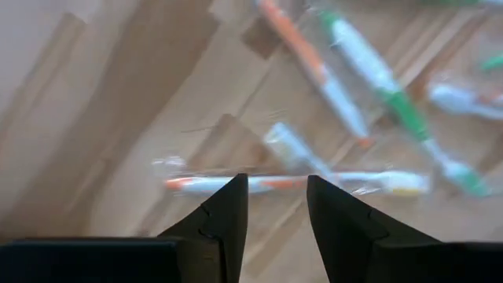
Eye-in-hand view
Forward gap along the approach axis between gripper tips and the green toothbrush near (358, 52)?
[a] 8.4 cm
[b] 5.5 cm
a
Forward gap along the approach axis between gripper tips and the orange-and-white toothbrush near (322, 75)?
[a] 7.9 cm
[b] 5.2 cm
a
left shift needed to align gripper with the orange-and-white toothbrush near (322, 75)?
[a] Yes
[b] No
b
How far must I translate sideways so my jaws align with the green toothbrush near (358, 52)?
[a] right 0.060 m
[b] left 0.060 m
a
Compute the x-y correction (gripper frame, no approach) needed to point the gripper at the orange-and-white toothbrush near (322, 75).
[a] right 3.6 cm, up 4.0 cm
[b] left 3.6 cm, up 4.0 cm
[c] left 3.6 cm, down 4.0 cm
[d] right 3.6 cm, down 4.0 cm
a
